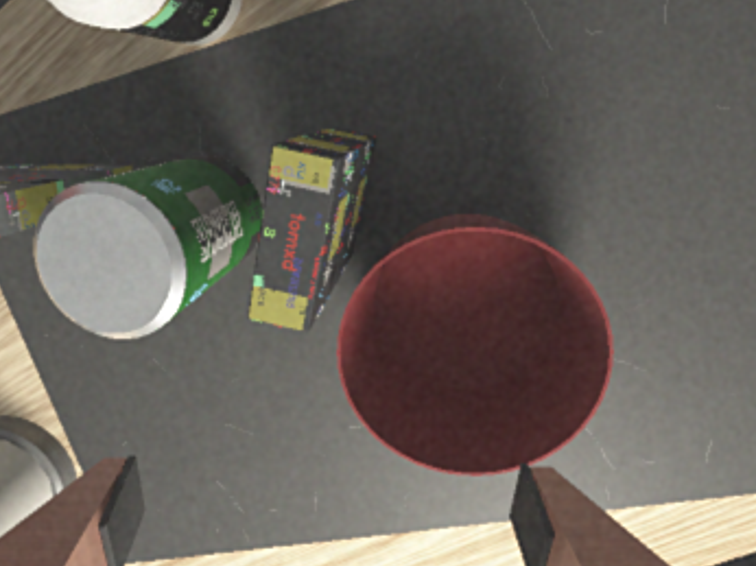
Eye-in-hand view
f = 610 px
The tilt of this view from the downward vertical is 18 degrees.
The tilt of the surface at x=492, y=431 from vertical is 6 degrees.
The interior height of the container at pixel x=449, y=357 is 3 inches.
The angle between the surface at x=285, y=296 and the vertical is 90 degrees.
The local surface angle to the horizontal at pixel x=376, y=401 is 85 degrees.
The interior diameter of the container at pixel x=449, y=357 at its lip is 5 inches.
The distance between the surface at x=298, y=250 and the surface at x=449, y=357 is 7 inches.
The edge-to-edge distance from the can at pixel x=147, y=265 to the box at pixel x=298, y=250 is 1 inch.
